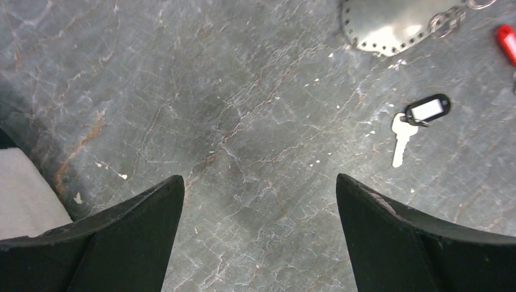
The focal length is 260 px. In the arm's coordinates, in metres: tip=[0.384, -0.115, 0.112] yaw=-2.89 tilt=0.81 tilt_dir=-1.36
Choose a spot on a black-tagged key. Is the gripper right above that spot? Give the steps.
Black-tagged key: at (426, 111)
Spot straight below the gripper: (255, 158)
Error right in the picture ~ 0.165 m
Error up in the picture ~ 0.043 m
Picture right, in the arm's axes = (cos(yaw), sin(yaw)) = (cos(-2.89), sin(-2.89)) = (-0.969, -0.249)
Picture up, in the arm's axes = (-sin(yaw), cos(yaw)) = (0.249, -0.969)
Move = error right * picture right + error up * picture up = 0.165 * (-0.969, -0.249) + 0.043 * (0.249, -0.969) = (-0.149, -0.083) m
Goal = tip + move = (0.384, -0.115) + (-0.149, -0.083) = (0.235, -0.198) m
Distance to move = sqrt((-0.149)**2 + (-0.083)**2) = 0.171 m
Lined up (within 0.02 m)? 0.171 >= 0.02, so no
